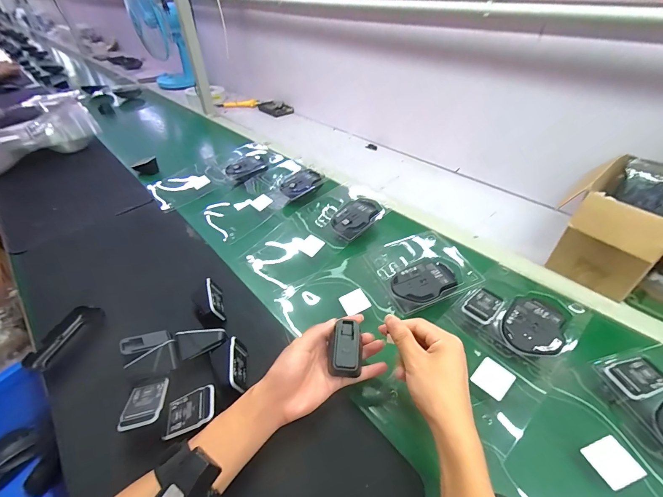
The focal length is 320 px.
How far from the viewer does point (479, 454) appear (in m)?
0.279

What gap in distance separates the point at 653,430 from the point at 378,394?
1.028ft

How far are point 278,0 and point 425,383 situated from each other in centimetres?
128.9

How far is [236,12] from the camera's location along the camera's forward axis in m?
1.355

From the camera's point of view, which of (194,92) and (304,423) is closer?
(304,423)

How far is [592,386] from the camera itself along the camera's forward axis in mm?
402

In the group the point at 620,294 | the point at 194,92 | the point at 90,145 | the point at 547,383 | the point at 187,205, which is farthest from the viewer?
the point at 194,92

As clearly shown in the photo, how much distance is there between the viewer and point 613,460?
0.348 meters

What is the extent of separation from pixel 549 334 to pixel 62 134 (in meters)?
1.545

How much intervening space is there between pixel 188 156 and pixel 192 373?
166.2cm

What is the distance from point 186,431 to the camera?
14.44 inches

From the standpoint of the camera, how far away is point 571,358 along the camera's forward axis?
42.9cm

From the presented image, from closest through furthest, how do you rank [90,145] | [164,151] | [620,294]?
[620,294] → [90,145] → [164,151]

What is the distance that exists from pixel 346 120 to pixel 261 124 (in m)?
0.383

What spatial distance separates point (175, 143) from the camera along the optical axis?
5.831ft

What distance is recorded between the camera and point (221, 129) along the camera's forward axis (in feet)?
4.777

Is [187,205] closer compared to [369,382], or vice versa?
[369,382]

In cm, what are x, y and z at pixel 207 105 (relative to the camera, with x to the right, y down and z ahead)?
(-61.4, -70.8, 157.5)

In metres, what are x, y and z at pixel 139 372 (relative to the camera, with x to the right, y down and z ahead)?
(-0.259, 0.168, 0.429)

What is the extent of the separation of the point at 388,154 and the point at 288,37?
2.197 feet

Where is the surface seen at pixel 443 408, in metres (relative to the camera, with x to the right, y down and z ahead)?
(0.106, 0.151, 0.301)

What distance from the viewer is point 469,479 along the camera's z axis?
0.878 ft

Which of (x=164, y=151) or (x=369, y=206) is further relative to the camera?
(x=164, y=151)
